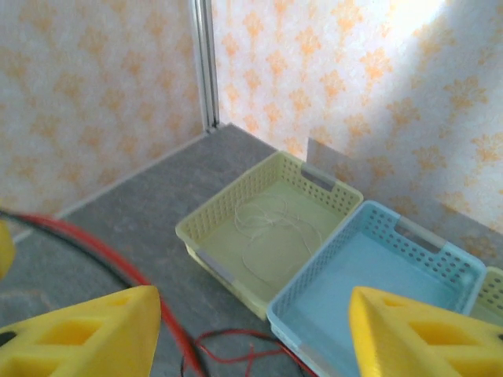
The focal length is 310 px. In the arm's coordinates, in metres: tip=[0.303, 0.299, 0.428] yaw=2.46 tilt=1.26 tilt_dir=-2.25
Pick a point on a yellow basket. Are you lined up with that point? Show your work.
Yellow basket: pixel (223, 271)
Going straight down, the gripper lands: below the picture
Gap right in the picture ≈ -0.046 m
Gap up in the picture ≈ 0.202 m
Picture right, in the arm's axes = (cos(yaw), sin(yaw)) = (cos(2.46), sin(2.46)) = (-0.777, 0.630)
Picture up, in the arm's axes = (-sin(yaw), cos(yaw)) = (-0.630, -0.777)
Move = gap right * picture right + gap up * picture up = -0.046 * (-0.777, 0.630) + 0.202 * (-0.630, -0.777) = (-0.092, -0.186) m
New position = tip + move = (0.303, 0.299) + (-0.092, -0.186) = (0.211, 0.113) m
Distance to move = sqrt((-0.092)^2 + (-0.186)^2) = 0.208 m
Lined up (within 0.02 m)? 0.208 >= 0.02, so no
